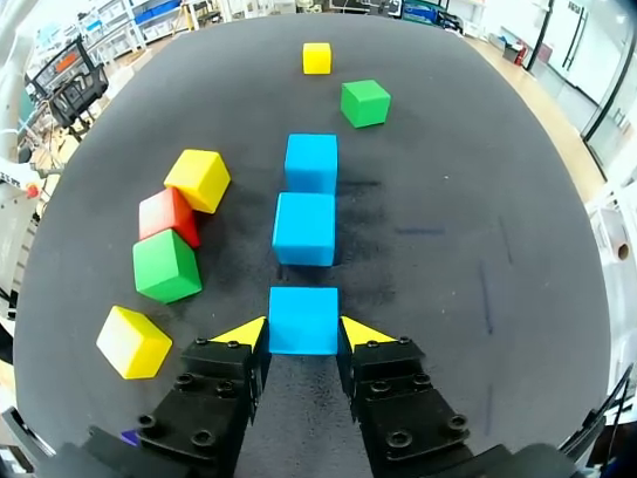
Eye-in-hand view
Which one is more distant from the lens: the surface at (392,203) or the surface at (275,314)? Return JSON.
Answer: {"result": "surface at (392,203)"}
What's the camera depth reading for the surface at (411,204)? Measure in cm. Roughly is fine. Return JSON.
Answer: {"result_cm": 16}
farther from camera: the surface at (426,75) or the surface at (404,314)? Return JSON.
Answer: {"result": "surface at (426,75)"}
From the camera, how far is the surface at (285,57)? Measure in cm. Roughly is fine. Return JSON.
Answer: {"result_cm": 26}
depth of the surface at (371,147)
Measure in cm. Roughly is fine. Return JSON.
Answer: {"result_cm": 18}
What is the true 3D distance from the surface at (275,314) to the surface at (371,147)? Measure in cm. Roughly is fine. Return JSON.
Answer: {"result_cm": 15}
